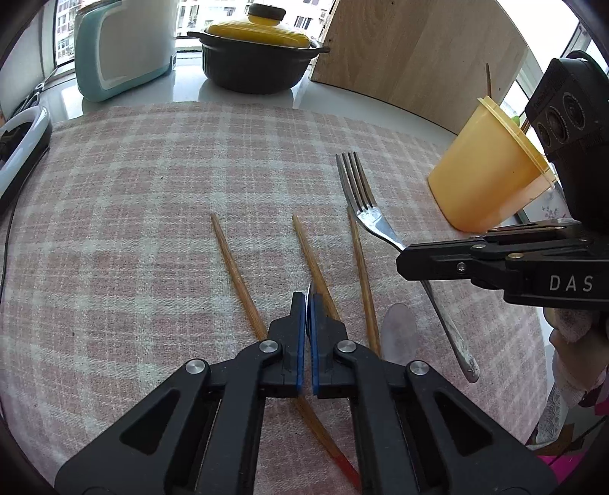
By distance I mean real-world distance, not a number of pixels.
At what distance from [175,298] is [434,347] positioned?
19.2 cm

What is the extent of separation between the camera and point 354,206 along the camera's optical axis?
0.139m

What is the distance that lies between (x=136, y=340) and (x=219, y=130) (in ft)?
0.637

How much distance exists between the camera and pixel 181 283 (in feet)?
0.410

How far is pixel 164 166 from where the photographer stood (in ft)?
0.525

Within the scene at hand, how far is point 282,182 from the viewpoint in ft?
0.625

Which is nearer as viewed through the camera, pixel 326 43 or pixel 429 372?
pixel 429 372

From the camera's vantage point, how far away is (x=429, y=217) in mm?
236

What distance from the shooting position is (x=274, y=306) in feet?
0.451

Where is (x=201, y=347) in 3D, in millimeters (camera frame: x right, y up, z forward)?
(-57, -59, 111)

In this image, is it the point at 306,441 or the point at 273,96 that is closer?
the point at 306,441

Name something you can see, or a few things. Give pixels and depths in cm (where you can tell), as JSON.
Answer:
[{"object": "fork", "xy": [364, 202], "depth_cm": 14.2}, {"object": "yellow cup", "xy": [487, 179], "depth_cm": 18.2}, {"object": "wooden board", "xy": [419, 57], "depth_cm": 31.7}, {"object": "yellow lid", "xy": [260, 33]}, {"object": "spoon", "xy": [309, 290]}, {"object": "plaid cloth", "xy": [152, 190], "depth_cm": 14.7}]

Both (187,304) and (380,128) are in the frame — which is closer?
(187,304)

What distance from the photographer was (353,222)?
0.190m

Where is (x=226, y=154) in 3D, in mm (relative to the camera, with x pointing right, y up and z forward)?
(-69, 75, 187)

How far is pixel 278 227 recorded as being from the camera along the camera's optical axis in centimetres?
16.6

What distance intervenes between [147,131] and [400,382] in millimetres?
265

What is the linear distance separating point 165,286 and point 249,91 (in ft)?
0.854
